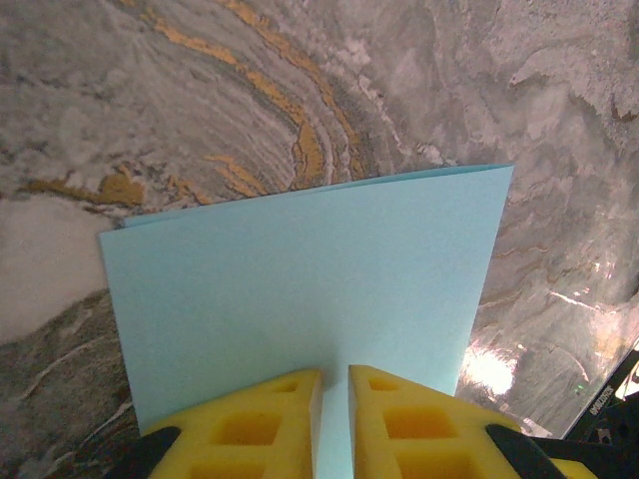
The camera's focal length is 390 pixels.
Work out how far the spot at pixel (331, 115) is from the camera's viewpoint. Measure in cm. Reply in plain English.
Approximately 7 cm.
Out of the spot at pixel (607, 100) and the spot at pixel (351, 74), which one is the farther away? Reply in plain English.
the spot at pixel (607, 100)
Let me know whether the spot at pixel (459, 211) is farther from the camera than 20 cm. True or false?
False.
Find the depth of the spot at pixel (237, 145). Measure in cm. Reply in plain English.
6 cm.
How far does the camera sit from the spot at pixel (434, 94) in cm? Reply in plain English.
Maybe 9 cm.
For this image, is the spot at pixel (477, 429) less than 9.8 cm away from the camera? True or false?
True.
